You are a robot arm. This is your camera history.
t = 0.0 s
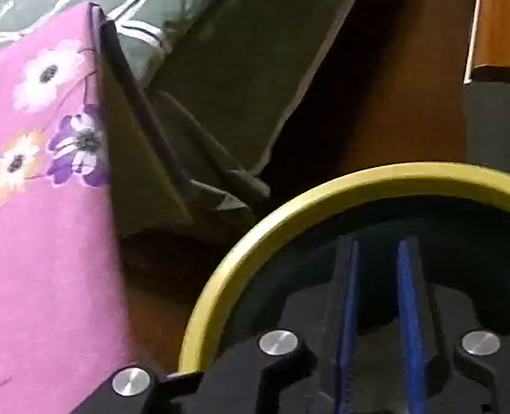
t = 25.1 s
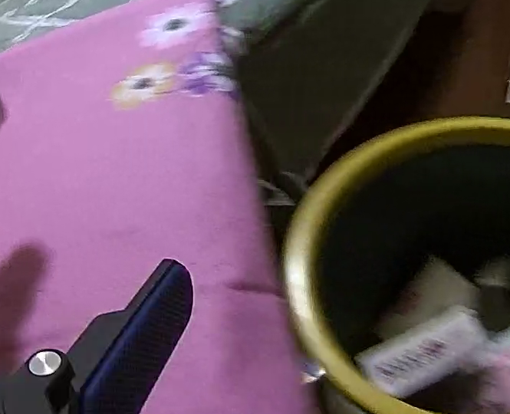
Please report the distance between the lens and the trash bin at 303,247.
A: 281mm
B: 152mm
A

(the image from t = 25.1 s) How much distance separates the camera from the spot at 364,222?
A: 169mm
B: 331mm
B

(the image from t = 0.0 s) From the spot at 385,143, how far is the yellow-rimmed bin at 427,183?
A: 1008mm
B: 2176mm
A

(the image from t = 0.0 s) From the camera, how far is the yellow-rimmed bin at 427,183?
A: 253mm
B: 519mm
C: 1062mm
A

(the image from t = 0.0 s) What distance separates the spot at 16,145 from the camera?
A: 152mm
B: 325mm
B

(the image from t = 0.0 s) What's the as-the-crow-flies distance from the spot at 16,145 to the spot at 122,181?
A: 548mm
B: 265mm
B

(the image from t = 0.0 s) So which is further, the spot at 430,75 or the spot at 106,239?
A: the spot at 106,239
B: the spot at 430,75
B

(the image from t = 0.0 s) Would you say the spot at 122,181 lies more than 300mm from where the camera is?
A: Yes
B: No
A

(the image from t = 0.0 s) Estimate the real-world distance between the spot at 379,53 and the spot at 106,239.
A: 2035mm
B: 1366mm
B

